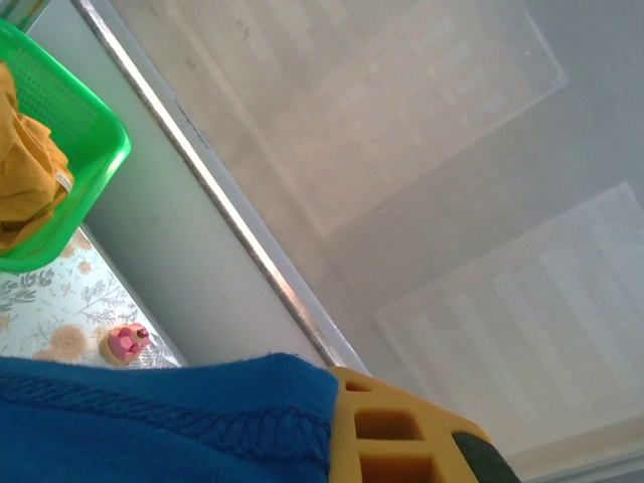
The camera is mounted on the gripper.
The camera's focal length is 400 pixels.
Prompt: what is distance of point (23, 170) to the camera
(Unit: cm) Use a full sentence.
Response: Looking through the camera, point (23, 170) is about 49.6 centimeters away.

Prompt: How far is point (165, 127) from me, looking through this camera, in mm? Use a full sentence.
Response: The distance between the lens and point (165, 127) is 670 millimeters.

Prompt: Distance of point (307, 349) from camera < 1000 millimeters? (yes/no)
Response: Yes

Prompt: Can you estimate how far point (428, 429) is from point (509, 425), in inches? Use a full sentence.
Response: Going straight from point (509, 425) to point (428, 429) covers 27.8 inches.

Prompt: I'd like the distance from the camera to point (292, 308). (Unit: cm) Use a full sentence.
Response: From where the picture was taken, point (292, 308) is about 70.1 centimeters away.

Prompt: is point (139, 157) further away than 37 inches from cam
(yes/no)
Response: No

